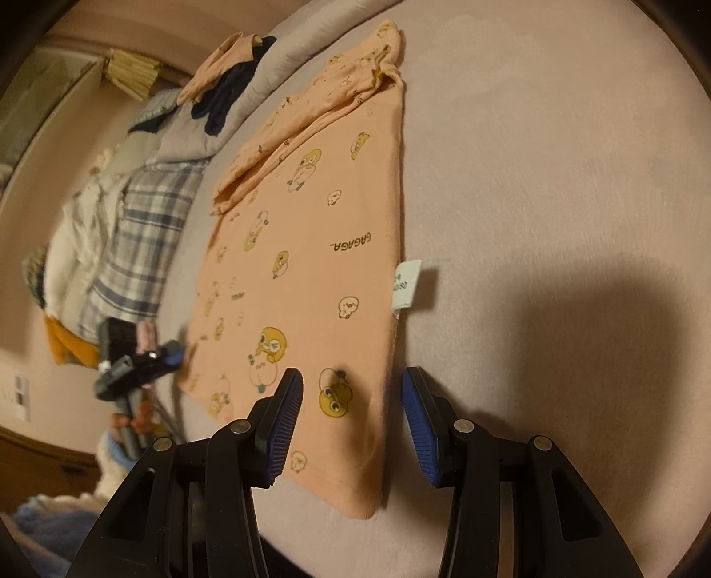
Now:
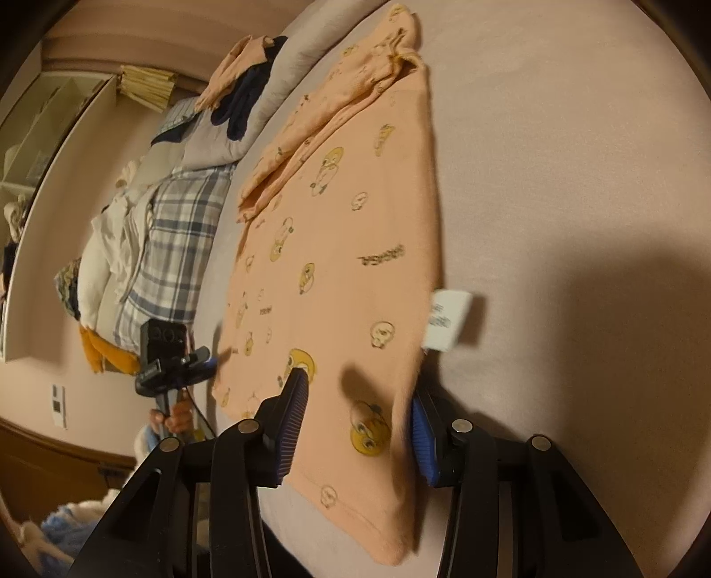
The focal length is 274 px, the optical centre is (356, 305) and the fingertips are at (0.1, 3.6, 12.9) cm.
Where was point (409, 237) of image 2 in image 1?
[376, 227]
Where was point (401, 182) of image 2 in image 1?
[373, 180]
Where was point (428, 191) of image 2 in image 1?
[394, 190]
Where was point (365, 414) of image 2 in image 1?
[332, 380]
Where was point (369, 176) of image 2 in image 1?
[345, 176]
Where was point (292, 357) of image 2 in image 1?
[264, 335]
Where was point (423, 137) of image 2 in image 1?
[394, 146]
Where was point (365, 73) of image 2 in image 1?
[348, 84]
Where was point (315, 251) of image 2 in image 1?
[289, 240]
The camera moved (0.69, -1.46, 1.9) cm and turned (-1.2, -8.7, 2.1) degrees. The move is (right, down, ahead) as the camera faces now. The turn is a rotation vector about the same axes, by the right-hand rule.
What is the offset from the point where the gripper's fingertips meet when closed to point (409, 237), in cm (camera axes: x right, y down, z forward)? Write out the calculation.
Match in image 1: (376, 227)
Lens distortion: small
With the camera's turn undone = (376, 227) rotated by (1.2, 8.7, -2.1) degrees = (416, 217)
Parallax in y = 217 - 237 = -20 px
Pixels from centre = 217 - 305 = -88 px
Depth = (focal length * move down - pixels from centre * move ahead) / parallax = (274 * (-1.46) - (-88) * 1.9) / (-20) = (-400.04 - (-167.2)) / (-20) = -232.84 / (-20) = 11.6 cm
Right of the camera = (x - centre x) * depth / focal length = (409 - 356) * 11.6 / 274 = 2.2 cm
Down from the camera = (y - centre y) * depth / focal length = (237 - 305) * 11.6 / 274 = -2.9 cm
From the fingertips = (right, down, depth) - fingertips = (2.2, -2.9, 11.6) - (0.1, 3.6, 12.9) = (2.1, -6.5, -1.3) cm
Between the fingers? no
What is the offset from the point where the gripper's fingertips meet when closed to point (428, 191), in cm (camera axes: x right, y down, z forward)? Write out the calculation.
Match in image 1: (394, 190)
Lens distortion: small
With the camera's turn undone = (394, 190) rotated by (1.2, 8.7, -2.1) degrees = (434, 177)
Parallax in y = 177 - 191 = -14 px
Pixels from centre = 177 - 305 = -128 px
Depth = (focal length * move down - pixels from centre * move ahead) / parallax = (274 * (-1.46) - (-128) * 1.9) / (-14) = (-400.04 - (-243.2)) / (-14) = -156.84 / (-14) = 11.2 cm
Right of the camera ≈ 3.2 cm
Down from the camera ≈ -5.1 cm
From the fingertips = (right, down, depth) - fingertips = (3.2, -5.1, 11.2) - (0.1, 3.6, 12.9) = (3.1, -8.7, -1.7) cm
Between the fingers? no
